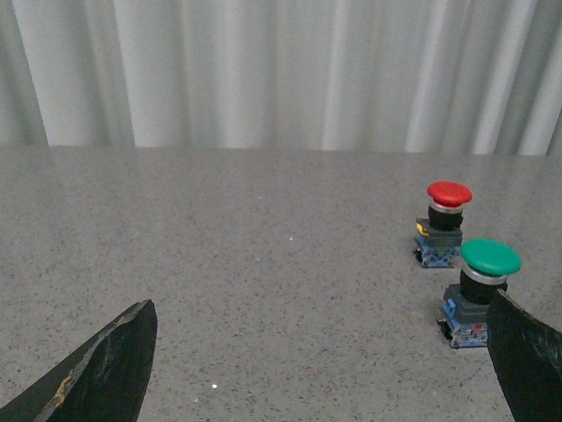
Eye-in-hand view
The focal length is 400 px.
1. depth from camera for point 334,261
38.8 centimeters
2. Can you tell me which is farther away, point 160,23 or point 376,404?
point 160,23
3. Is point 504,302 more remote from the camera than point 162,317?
no
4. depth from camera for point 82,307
32.3 centimeters
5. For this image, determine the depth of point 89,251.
39.6 centimeters
